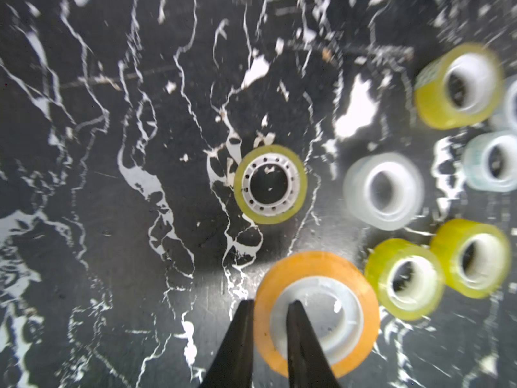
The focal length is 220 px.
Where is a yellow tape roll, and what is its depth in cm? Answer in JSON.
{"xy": [476, 271], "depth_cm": 16.2}
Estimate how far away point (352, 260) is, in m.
0.160
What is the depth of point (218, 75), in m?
0.140
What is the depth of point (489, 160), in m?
0.166
